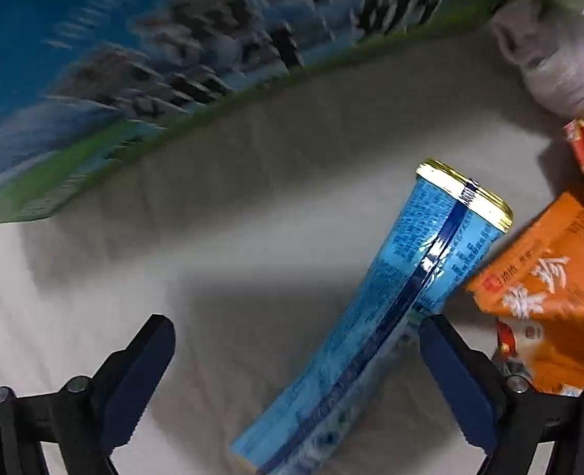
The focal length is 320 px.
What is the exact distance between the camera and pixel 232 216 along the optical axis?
0.118 m

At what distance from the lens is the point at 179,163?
12.1 centimetres

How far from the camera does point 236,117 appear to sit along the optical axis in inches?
4.55

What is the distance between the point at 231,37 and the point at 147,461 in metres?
0.209

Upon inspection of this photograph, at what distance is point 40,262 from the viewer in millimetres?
143

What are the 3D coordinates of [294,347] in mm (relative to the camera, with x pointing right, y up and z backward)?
(1, -42, -117)

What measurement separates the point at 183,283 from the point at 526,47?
0.532ft

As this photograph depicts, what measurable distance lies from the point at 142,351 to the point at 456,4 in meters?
0.157

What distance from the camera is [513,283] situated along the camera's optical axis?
9.1 cm

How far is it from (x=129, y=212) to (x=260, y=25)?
9.5cm

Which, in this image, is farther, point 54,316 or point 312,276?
point 54,316

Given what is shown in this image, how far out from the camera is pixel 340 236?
0.111m

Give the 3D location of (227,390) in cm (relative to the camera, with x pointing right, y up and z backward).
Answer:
(-2.8, -6.5, -12.3)

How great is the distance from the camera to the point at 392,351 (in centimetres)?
10.7

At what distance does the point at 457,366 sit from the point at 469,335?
35mm

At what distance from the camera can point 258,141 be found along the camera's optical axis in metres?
0.115

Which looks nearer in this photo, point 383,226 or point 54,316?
point 383,226

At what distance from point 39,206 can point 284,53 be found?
5.53 inches

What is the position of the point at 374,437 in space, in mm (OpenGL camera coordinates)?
(35, -85, -113)

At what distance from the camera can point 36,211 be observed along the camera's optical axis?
13.1cm

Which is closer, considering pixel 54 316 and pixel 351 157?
pixel 351 157
